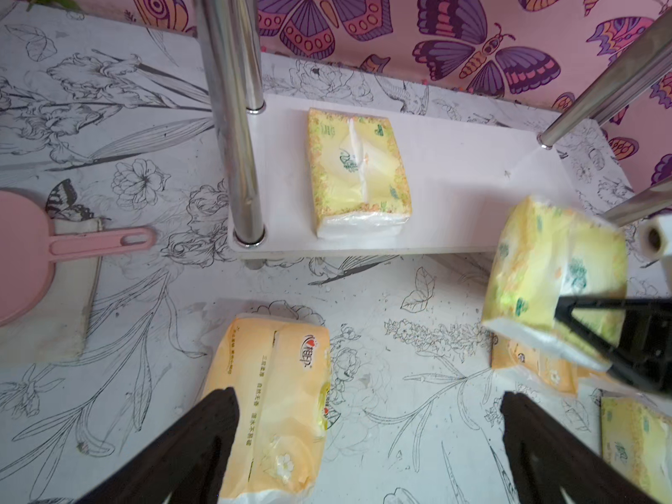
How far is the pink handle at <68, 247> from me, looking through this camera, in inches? Around 10.7 in
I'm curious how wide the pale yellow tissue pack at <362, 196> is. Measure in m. Around 0.097 m
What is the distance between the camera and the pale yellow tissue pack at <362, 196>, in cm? Around 27.0 cm
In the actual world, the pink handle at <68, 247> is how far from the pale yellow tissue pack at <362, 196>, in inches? Around 11.3 in
